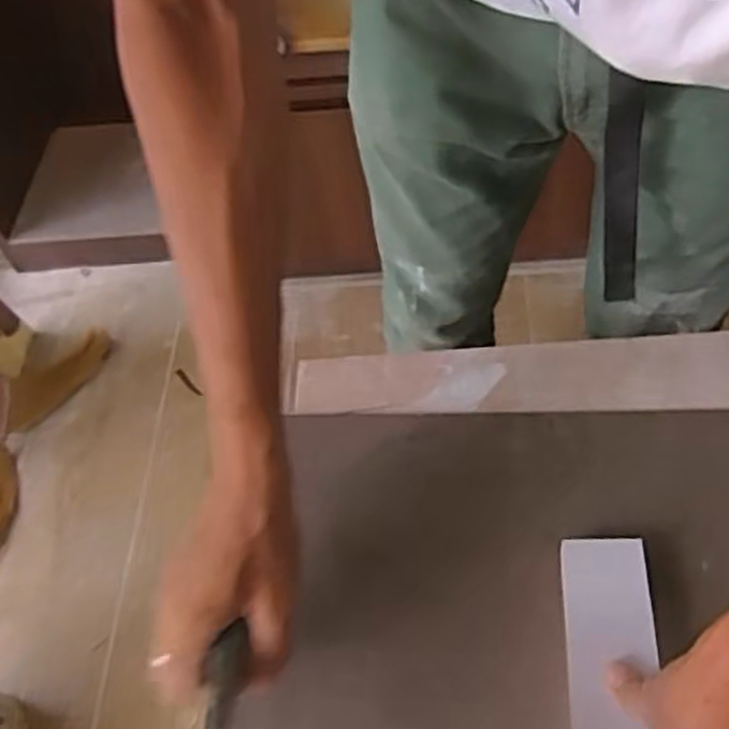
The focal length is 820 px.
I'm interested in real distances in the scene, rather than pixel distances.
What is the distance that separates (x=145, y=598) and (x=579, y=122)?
2.939 ft

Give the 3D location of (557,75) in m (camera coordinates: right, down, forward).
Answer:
(0.122, -0.178, 0.496)

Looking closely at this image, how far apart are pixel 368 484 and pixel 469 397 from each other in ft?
0.337

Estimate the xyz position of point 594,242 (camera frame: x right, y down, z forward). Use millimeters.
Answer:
(207, -107, 702)

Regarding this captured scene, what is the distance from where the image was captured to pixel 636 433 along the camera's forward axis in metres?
0.575

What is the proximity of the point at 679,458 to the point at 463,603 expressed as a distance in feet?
0.612

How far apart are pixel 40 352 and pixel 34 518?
13.23 inches

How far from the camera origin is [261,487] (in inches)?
17.42

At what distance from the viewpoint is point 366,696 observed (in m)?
0.507

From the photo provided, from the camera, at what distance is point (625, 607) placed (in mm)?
484

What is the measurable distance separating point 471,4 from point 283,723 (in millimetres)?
455

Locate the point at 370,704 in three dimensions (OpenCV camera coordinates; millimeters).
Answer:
(8, 211, 504)

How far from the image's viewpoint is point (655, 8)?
0.244 metres

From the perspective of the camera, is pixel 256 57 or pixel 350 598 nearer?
pixel 256 57

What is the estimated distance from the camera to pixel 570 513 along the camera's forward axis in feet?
1.763

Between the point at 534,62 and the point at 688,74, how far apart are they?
26.1 centimetres

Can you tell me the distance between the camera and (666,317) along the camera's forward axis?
0.667 metres

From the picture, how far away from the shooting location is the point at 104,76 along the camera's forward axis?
1.738 metres

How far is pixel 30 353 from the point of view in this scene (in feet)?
4.858
